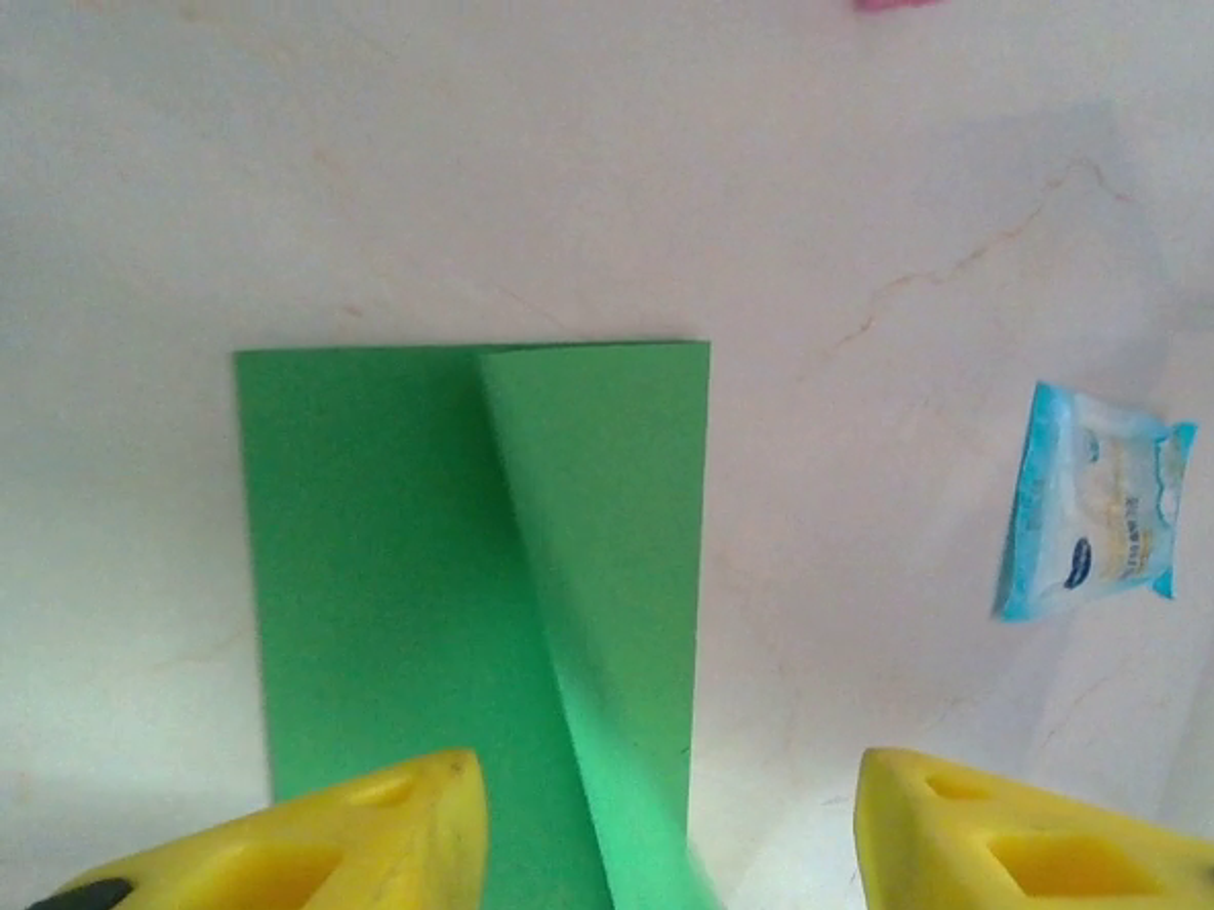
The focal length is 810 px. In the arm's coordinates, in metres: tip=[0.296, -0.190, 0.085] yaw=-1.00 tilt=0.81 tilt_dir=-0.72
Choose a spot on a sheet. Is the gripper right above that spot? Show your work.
Sheet: pixel (452, 574)
Spot straight below the gripper: (391, 625)
Gap right in the picture ≈ 0.012 m
Gap up in the picture ≈ 0.006 m
Picture right, in the arm's axes = (cos(yaw), sin(yaw)) = (cos(-1.00), sin(-1.00)) = (0.540, -0.841)
Picture up, in the arm's axes = (-sin(yaw), cos(yaw)) = (0.841, 0.540)
Move = gap right × picture right + gap up × picture up = 0.012 × (0.540, -0.841) + 0.006 × (0.841, 0.540) = (0.012, -0.007) m
New position = tip + move = (0.296, -0.190) + (0.012, -0.007) = (0.308, -0.197) m
Distance to move = √(0.012² + (-0.007)²) = 0.014 m
Lined up (within 0.02 m)? 0.014 < 0.02, so yes
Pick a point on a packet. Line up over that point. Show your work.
Packet: pixel (1091, 503)
Spot straight below the gripper: (391, 625)
Gap right in the picture ≈ 0.300 m
Gap up in the picture ≈ -0.034 m, after correcting for the viewing angle (in raw pixels, the point is above the landing spot)
Picture right, in the arm's axes = (cos(yaw), sin(yaw)) = (cos(-1.00), sin(-1.00)) = (0.540, -0.841)
Picture up, in the arm's axes = (-sin(yaw), cos(yaw)) = (0.841, 0.540)
Move = gap right × picture right + gap up × picture up = 0.300 × (0.540, -0.841) + (-0.034) × (0.841, 0.540) = (0.133, -0.271) m
New position = tip + move = (0.296, -0.190) + (0.133, -0.271) = (0.429, -0.461) m
Distance to move = √(0.133² + (-0.271)²) = 0.302 m
Lined up already (within 0.02 m)? 0.302 ≥ 0.02, so no
